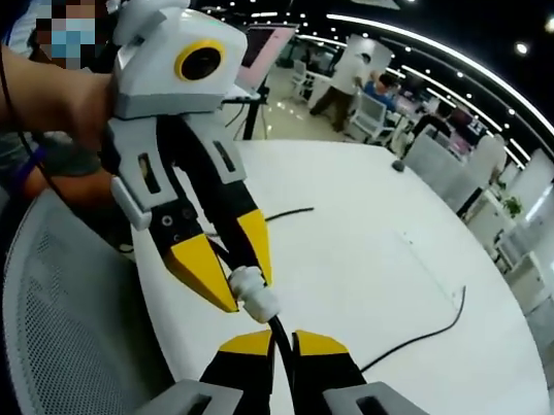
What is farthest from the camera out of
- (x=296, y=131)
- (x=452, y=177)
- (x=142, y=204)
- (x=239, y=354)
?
(x=296, y=131)

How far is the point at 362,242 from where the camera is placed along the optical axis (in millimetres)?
454

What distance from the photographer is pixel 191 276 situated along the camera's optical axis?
0.107 metres

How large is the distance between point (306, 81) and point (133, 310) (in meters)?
4.602

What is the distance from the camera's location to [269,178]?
0.530 meters

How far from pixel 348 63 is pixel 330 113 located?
1039mm

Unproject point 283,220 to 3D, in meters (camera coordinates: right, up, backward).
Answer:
(0.012, -0.027, -0.434)

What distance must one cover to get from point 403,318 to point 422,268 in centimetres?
18.4

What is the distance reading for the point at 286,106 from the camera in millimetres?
3781

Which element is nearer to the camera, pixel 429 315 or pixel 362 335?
pixel 362 335

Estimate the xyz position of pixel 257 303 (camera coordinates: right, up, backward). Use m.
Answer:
(-0.011, -0.052, -0.110)

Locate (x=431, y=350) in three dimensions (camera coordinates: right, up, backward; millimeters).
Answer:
(309, -273, -277)

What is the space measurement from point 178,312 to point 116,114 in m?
0.250

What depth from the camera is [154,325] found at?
220 millimetres

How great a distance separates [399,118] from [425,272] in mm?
3193

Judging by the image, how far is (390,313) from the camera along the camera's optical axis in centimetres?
32.9

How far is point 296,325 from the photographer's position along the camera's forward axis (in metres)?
0.279

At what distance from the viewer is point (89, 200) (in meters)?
0.312

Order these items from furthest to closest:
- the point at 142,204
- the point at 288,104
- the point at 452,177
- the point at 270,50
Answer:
the point at 288,104
the point at 452,177
the point at 270,50
the point at 142,204

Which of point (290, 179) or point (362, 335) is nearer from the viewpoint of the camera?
point (362, 335)

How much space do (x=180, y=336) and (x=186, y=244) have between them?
0.650ft

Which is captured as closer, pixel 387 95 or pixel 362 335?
pixel 362 335

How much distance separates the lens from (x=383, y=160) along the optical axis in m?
0.938
